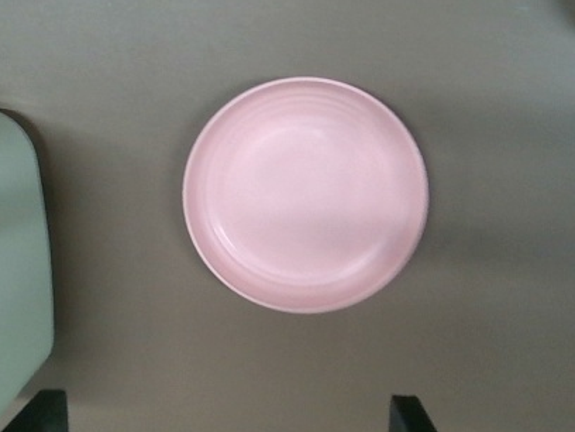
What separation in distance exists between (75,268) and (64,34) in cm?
20.6

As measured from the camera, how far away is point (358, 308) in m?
0.501

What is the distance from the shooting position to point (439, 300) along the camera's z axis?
49.6cm

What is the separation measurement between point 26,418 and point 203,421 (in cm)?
44.1

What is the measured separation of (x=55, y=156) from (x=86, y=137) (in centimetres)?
3.4

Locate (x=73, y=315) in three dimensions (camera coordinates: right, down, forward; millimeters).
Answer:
(-203, 95, 510)

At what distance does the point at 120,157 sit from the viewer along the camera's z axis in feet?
1.532

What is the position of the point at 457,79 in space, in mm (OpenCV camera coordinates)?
(135, -109, 442)

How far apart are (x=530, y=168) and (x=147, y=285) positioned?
349 mm

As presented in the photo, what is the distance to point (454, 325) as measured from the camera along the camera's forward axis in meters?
0.502

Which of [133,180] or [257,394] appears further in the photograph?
[257,394]

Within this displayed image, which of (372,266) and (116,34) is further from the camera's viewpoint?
(372,266)

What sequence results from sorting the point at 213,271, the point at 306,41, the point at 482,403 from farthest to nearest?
1. the point at 482,403
2. the point at 213,271
3. the point at 306,41

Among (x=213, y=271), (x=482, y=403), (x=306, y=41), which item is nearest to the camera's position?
(x=306, y=41)

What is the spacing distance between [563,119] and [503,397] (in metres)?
0.259

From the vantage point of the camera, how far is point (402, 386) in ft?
1.708

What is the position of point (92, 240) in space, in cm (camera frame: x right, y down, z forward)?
(-17.8, 2.2, 48.8)

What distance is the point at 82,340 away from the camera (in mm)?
517

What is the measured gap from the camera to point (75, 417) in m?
0.542

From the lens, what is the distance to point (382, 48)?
1.433 ft

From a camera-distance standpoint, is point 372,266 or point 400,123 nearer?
point 400,123

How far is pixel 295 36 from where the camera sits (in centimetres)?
43.5

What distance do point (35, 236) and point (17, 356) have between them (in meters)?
0.098
